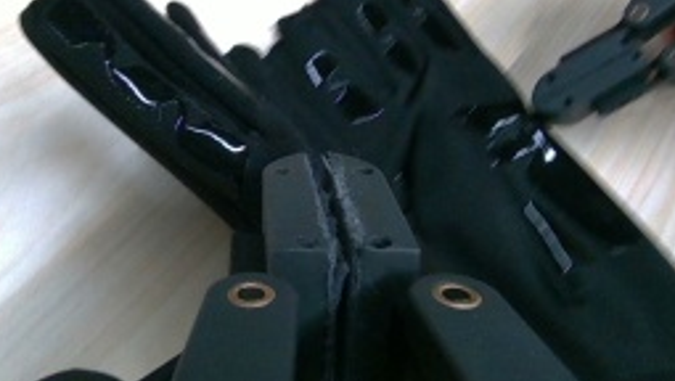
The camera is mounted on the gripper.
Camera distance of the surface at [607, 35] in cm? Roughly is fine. 22
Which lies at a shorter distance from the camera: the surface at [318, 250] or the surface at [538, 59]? surface at [318, 250]
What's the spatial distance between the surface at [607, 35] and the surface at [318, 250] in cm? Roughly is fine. 19
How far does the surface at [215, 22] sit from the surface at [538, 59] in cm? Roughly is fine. 15
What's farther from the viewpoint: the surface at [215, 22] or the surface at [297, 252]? surface at [215, 22]
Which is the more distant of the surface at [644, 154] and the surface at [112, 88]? surface at [644, 154]
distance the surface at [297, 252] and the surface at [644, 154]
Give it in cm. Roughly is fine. 23
